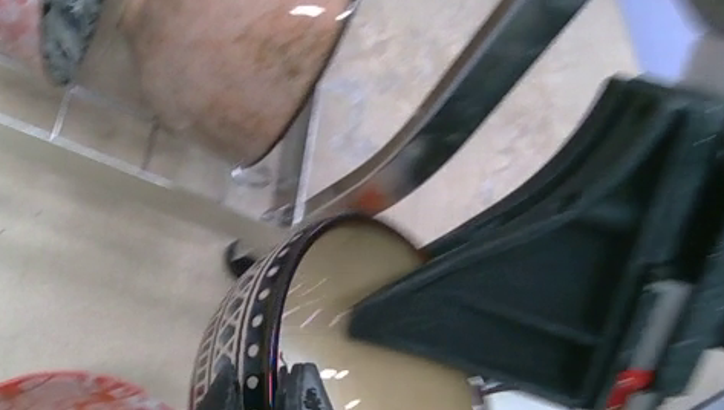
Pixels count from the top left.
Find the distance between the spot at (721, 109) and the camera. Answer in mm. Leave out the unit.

185

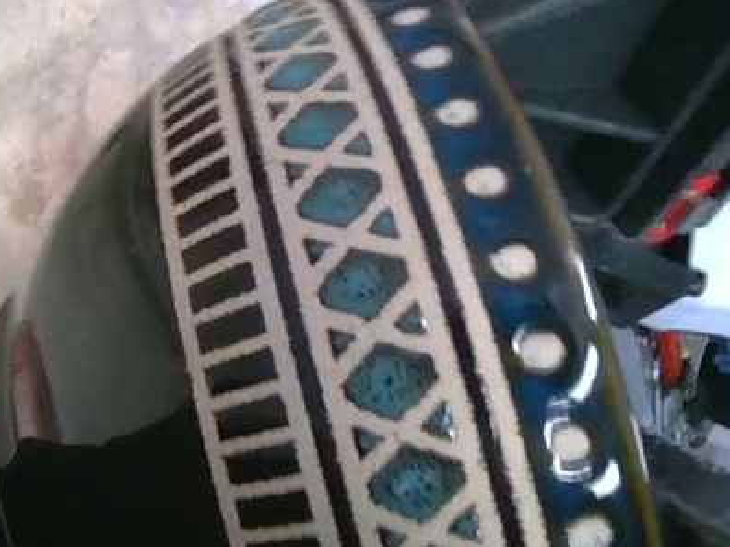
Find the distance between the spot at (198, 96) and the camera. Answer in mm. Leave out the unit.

84

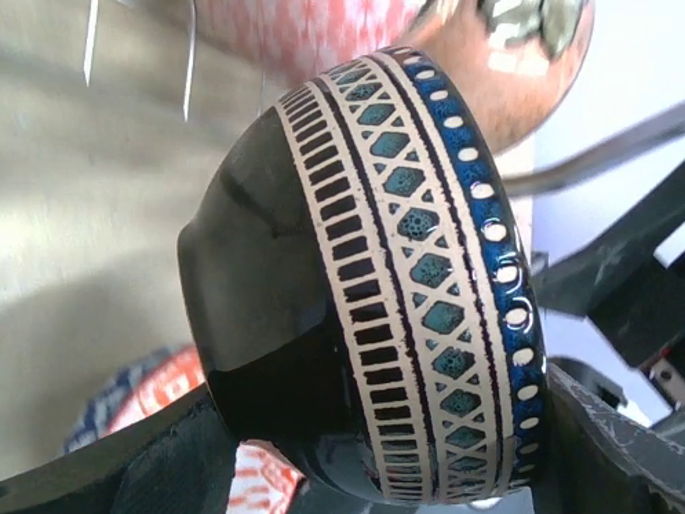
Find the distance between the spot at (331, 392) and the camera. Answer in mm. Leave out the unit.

108

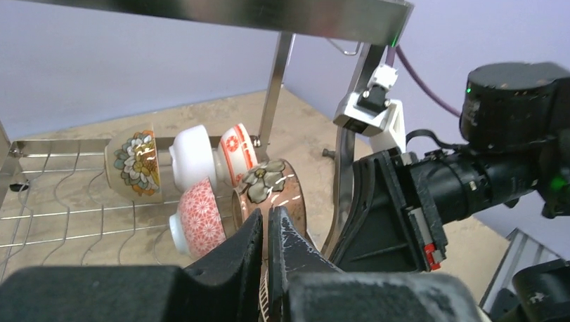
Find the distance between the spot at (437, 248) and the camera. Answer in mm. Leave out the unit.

225

